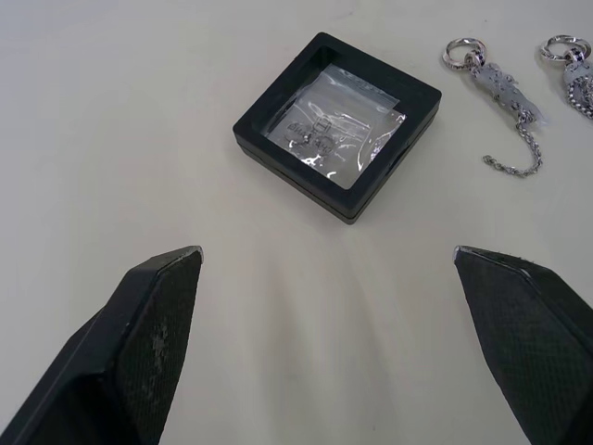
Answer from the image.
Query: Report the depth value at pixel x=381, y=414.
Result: approximately 138 millimeters
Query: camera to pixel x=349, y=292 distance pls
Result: approximately 157 millimeters
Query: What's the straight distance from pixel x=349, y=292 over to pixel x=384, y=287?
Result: approximately 15 millimeters
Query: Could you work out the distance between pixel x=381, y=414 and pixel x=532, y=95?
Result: approximately 161 millimeters
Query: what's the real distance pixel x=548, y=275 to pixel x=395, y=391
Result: approximately 89 millimeters
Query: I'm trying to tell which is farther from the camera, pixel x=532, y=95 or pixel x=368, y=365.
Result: pixel x=532, y=95
